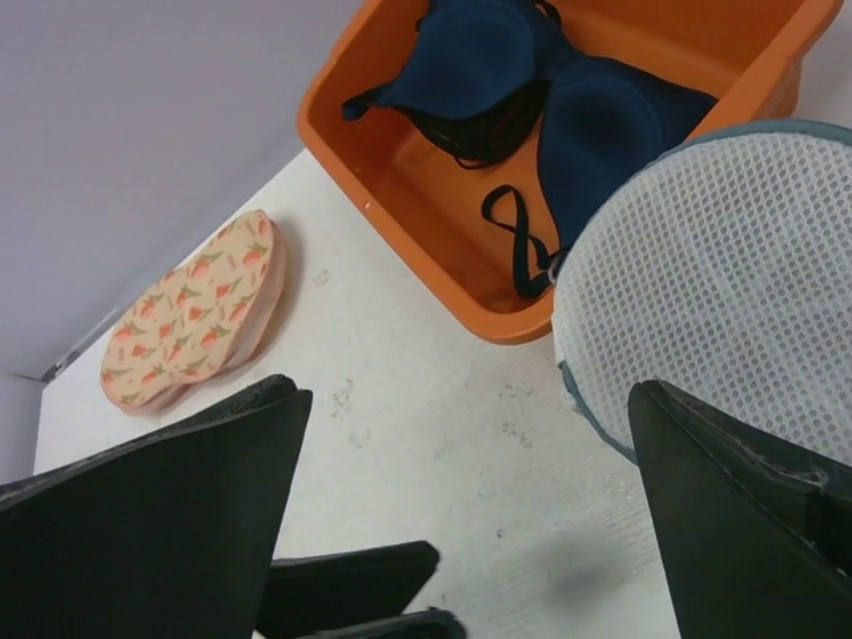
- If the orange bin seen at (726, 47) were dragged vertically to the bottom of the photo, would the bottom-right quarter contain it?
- yes
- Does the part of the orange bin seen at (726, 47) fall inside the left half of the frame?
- no
